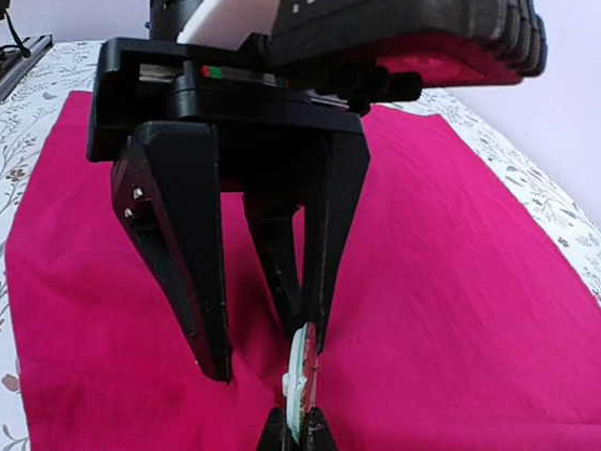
**Based on this photo, what's the distance between the surface at column 270, row 236 and the brooch at column 299, row 386? Answer in m. Reply in plain English.**
About 0.076 m, straight-line.

**Based on this photo, what's the distance between the surface at column 45, row 155 and the surface at column 503, row 168? Answer in m. Reply in plain English.**
About 0.496 m, straight-line.

**Based on this photo, what's the distance between the surface at column 62, row 142 and the surface at column 97, row 434? Answer in m. Reply in plain English.**
About 0.234 m, straight-line.

**Based on this photo, what's the distance between the surface at column 76, row 131 and the surface at column 468, row 106? Answer in m. Reply in plain English.**
About 0.637 m, straight-line.

**What's the distance to the brooch at column 299, row 386 from the camera position? Answer in m. Reply in plain English.**
I'd say 0.089 m.

**Give me the depth of the surface at column 76, row 131. Answer in m. Reply in plain English.**
The camera is 0.267 m from the surface at column 76, row 131.

**What's the z-distance of the surface at column 503, row 168 from the camera? Answer in m. Reply in plain English.**
I'd estimate 0.423 m.

